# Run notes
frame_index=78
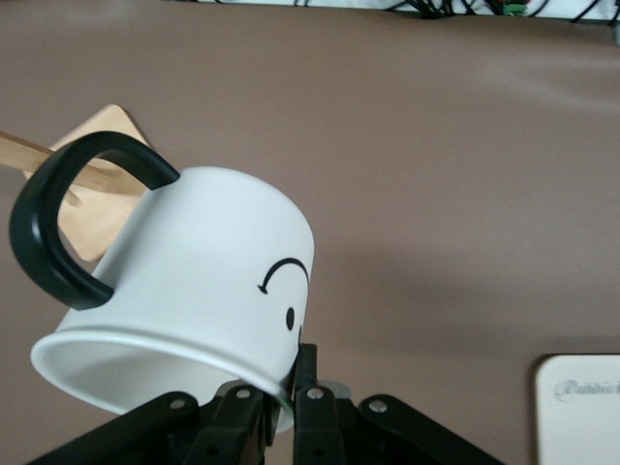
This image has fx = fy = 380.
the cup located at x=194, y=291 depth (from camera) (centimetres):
12
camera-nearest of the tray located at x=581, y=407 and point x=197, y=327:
point x=197, y=327
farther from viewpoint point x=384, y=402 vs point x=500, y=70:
point x=500, y=70
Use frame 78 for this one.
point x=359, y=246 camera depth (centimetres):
50
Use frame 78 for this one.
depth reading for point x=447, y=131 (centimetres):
51
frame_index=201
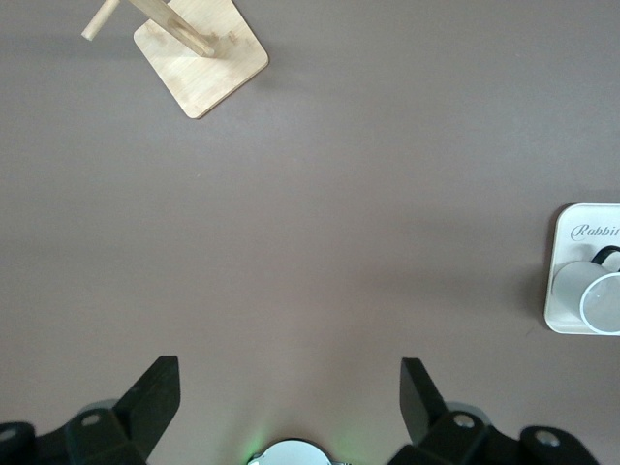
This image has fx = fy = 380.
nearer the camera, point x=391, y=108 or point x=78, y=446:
point x=78, y=446
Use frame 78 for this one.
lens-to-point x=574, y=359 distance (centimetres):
49
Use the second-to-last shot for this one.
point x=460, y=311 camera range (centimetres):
50
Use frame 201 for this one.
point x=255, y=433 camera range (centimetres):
72
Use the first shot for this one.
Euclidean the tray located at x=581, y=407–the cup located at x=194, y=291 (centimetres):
57
